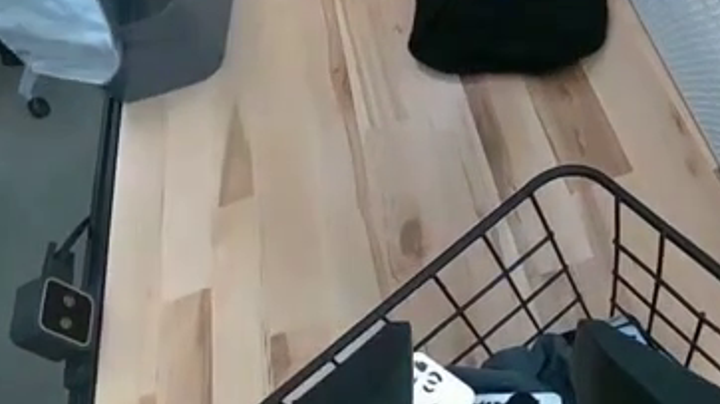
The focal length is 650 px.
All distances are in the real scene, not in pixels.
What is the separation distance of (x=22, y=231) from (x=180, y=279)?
6.023 feet

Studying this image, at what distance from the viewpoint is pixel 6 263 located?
2052 millimetres

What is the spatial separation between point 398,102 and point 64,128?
2.089 m

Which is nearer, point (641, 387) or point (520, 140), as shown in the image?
point (641, 387)

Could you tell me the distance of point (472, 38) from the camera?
1.629 ft

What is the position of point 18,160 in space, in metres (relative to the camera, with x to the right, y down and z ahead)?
(-1.136, -0.136, 2.335)

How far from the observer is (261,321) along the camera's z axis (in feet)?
1.478

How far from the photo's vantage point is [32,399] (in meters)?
1.708

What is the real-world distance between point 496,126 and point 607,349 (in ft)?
1.273

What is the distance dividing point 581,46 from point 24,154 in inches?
89.78

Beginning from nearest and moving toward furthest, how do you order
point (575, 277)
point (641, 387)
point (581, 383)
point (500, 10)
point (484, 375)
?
point (641, 387) < point (581, 383) < point (484, 375) < point (575, 277) < point (500, 10)

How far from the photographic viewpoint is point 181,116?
611 mm

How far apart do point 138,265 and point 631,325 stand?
0.378 m

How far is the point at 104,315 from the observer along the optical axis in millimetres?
513

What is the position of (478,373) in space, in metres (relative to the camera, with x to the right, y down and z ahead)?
(0.055, 0.079, 0.291)

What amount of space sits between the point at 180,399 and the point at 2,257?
189.1 centimetres

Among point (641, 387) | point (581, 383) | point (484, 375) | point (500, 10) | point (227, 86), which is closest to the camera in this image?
point (641, 387)

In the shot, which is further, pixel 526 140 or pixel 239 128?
pixel 239 128

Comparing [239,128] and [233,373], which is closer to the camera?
[233,373]

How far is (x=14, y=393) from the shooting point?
5.726ft

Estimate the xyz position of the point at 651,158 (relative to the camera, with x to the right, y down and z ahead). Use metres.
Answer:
(0.188, -0.029, 0.396)

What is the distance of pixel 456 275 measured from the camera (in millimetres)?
407

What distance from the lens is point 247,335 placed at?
1.473 feet
